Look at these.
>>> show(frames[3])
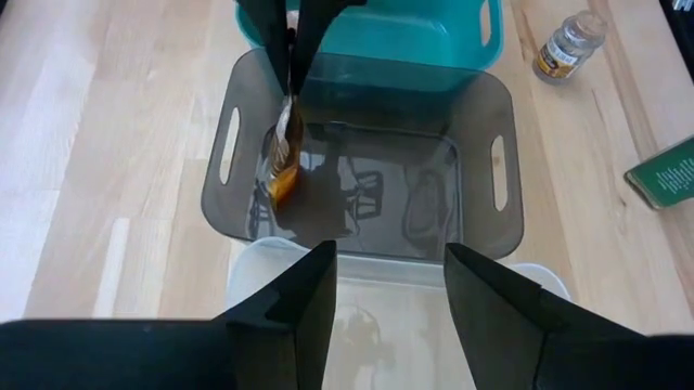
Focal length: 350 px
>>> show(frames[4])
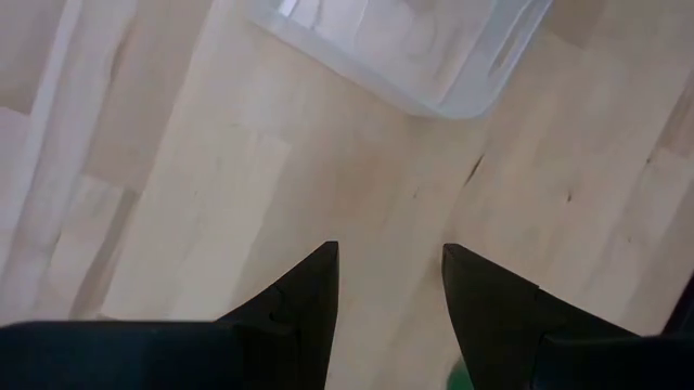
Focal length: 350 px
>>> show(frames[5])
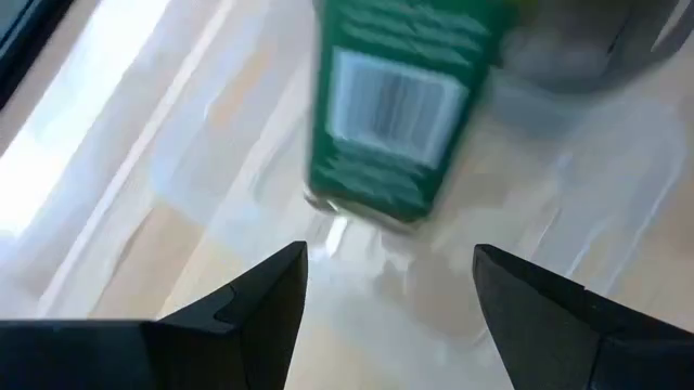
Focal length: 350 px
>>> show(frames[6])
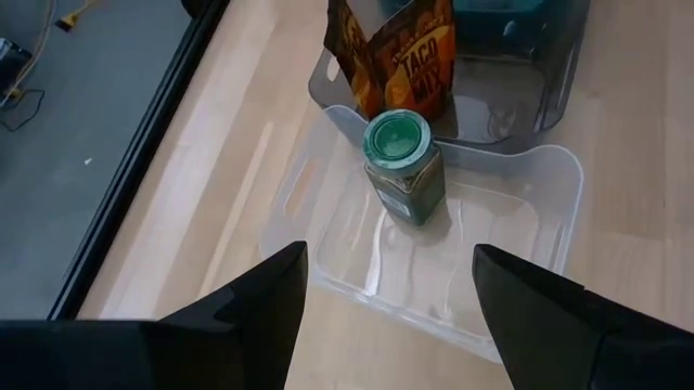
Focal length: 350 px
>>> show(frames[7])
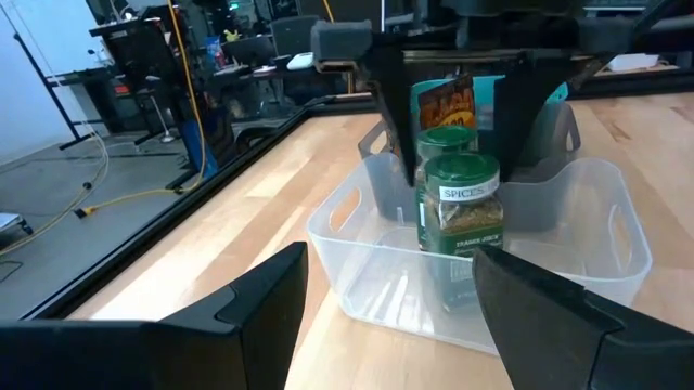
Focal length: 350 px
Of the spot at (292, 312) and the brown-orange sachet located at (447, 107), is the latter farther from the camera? Yes.
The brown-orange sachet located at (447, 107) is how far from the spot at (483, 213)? Roughly 157mm.
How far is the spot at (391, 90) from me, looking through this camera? Roughly 207mm.
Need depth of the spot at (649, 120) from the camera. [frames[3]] Roughly 356mm.
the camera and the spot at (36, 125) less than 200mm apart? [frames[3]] No.
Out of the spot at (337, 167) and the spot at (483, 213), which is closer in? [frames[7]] The spot at (483, 213).
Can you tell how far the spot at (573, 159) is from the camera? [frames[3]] Roughly 333mm.
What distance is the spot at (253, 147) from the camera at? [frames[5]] Roughly 255mm.
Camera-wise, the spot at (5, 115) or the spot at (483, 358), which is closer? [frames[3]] The spot at (483, 358).
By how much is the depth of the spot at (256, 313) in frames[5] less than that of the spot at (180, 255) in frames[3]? 209mm.
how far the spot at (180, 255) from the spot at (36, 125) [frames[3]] Roughly 182mm.
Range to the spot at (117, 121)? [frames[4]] Roughly 267mm.
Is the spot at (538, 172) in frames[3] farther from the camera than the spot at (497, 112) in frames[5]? Yes.
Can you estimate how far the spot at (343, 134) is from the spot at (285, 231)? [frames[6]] Roughly 113mm.
